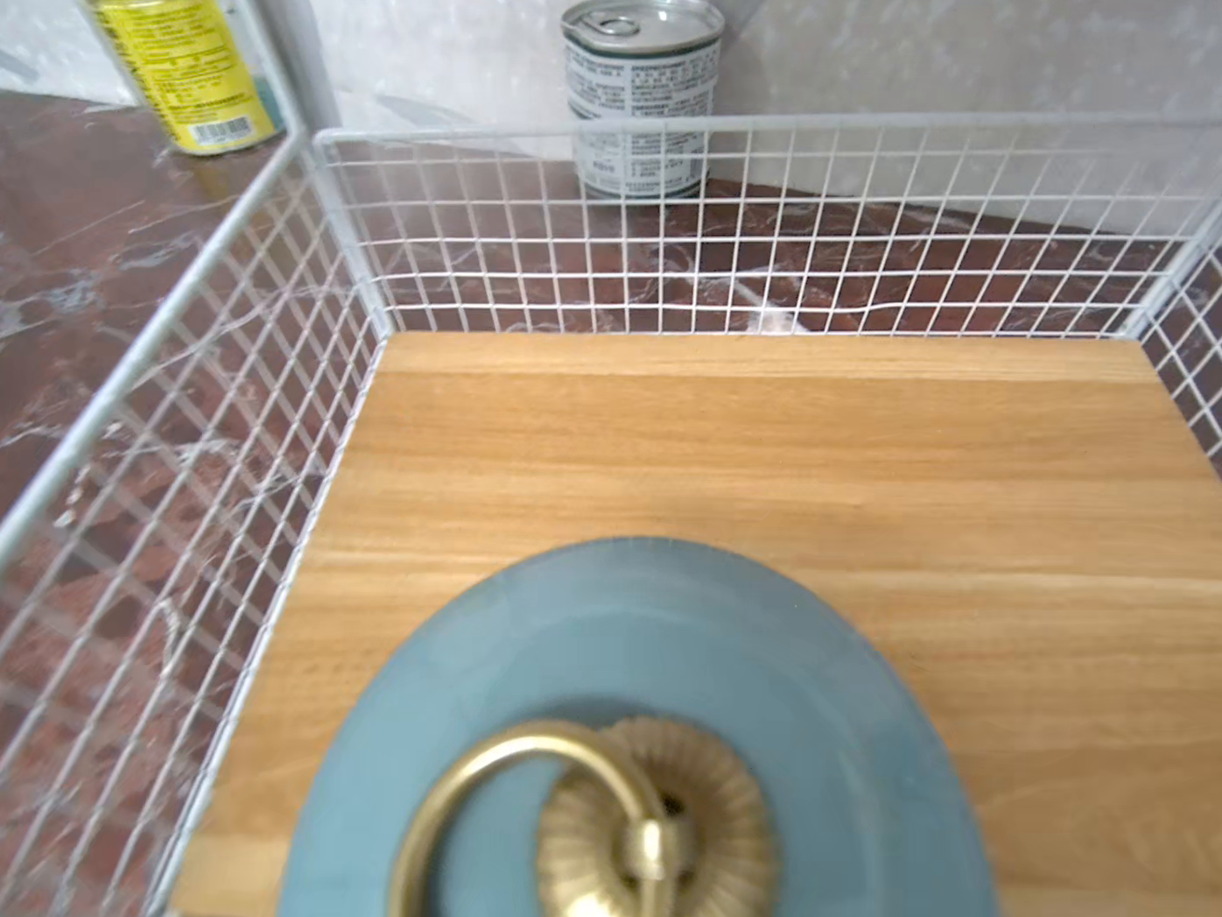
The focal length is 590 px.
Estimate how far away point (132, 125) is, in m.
0.370
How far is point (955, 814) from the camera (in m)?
0.062
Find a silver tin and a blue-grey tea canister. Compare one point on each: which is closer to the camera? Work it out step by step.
Silver tin: at (643, 92), depth ≈ 26.4 cm
Blue-grey tea canister: at (630, 682), depth ≈ 6.5 cm
Comparison: 6.5 < 26.4
Closer: blue-grey tea canister
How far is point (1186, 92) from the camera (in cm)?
26.5
